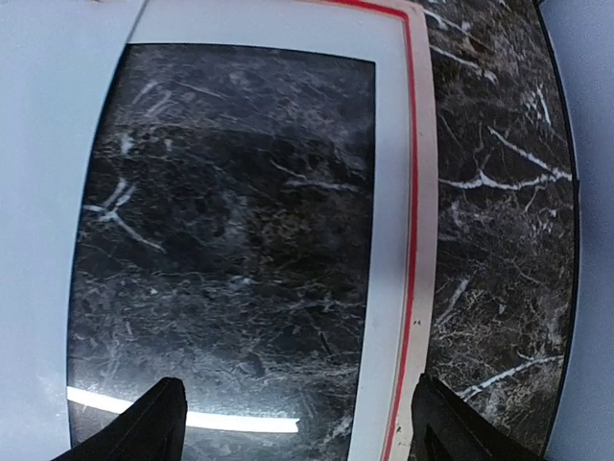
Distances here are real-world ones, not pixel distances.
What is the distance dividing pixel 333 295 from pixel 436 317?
0.08 meters

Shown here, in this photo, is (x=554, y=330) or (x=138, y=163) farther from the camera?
(x=554, y=330)

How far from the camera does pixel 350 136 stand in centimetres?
21.6

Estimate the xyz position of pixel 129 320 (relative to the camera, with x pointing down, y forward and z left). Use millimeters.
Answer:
(58, 189, 109)

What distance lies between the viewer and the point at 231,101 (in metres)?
0.21

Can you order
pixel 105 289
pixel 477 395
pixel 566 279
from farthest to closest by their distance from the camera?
pixel 566 279
pixel 477 395
pixel 105 289

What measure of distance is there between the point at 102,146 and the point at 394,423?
283mm

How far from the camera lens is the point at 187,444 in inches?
7.33

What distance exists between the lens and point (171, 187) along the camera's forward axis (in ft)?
0.65

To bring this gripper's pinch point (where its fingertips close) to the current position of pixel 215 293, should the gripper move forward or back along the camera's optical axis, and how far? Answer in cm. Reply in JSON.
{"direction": "forward", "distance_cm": 10.4}

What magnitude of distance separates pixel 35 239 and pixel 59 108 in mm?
99

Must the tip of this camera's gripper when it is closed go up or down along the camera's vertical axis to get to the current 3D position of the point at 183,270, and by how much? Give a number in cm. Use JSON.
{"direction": "up", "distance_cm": 2.8}

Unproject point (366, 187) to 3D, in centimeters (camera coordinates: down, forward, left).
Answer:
(-2.9, 21.5, -4.6)

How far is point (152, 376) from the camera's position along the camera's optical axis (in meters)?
0.19

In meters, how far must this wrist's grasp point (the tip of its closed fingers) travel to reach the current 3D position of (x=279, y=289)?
0.11

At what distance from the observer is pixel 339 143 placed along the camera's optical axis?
0.21 metres

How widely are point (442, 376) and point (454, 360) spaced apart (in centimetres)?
1.4

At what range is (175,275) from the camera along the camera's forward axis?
195 millimetres

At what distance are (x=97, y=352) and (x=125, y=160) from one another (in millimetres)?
131

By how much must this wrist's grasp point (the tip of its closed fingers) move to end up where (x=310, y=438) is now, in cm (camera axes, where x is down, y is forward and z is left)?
(9.1, 10.3, -0.8)

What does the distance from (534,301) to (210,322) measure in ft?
0.85

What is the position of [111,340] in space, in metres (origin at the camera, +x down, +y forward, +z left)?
(0.072, 0.186, 0.124)

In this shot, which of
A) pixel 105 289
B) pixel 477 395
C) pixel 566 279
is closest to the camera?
pixel 105 289

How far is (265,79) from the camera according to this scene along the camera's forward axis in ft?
0.70

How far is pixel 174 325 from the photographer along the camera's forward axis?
0.19m

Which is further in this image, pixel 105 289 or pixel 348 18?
pixel 348 18

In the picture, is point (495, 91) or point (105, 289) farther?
point (495, 91)
